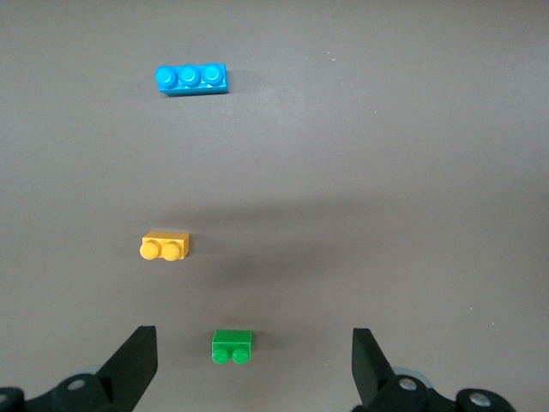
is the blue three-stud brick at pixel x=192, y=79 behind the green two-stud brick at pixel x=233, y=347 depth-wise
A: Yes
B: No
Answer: B
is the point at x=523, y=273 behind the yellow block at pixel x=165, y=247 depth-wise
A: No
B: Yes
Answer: B
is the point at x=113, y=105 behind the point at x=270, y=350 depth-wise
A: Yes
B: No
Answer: B
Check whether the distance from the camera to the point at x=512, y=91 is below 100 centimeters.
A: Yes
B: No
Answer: A
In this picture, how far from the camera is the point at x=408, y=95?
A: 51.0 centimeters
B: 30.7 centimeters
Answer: A
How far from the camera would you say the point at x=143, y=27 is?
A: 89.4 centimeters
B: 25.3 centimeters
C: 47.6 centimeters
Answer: C
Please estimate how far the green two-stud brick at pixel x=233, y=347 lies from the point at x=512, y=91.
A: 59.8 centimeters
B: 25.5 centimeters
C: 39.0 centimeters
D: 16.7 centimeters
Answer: A
